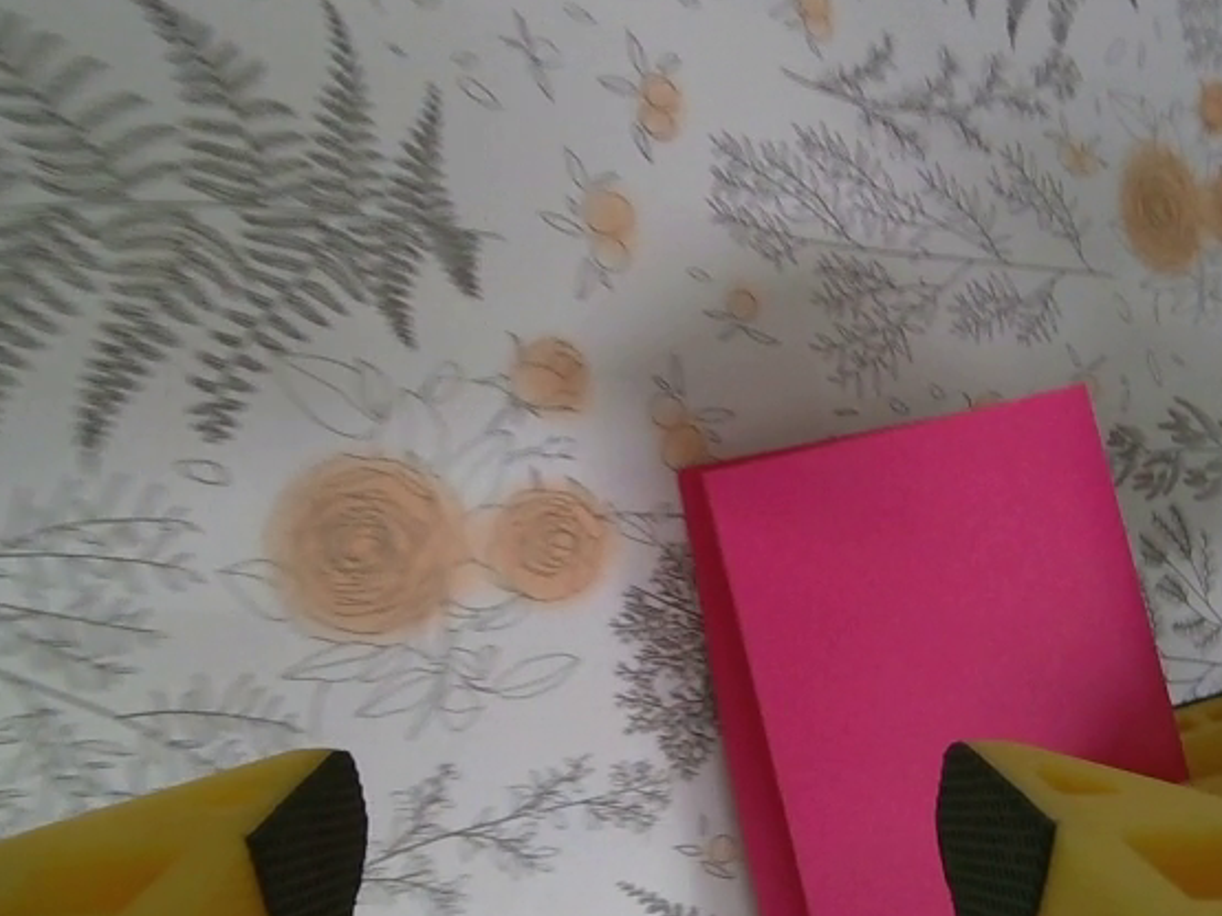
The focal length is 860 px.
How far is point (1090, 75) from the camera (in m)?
0.29
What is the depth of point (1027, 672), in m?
0.18
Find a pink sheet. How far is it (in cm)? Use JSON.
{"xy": [921, 589], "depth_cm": 17.8}
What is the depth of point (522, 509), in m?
0.20
